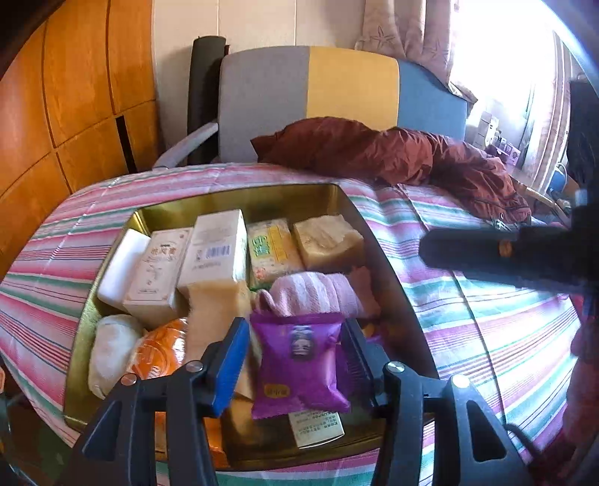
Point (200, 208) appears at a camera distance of 270 mm.
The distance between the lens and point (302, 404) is 106 mm.
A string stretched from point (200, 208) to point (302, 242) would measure 147 mm.
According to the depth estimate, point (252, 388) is 109 mm from the camera.
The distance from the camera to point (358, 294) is 190 mm.
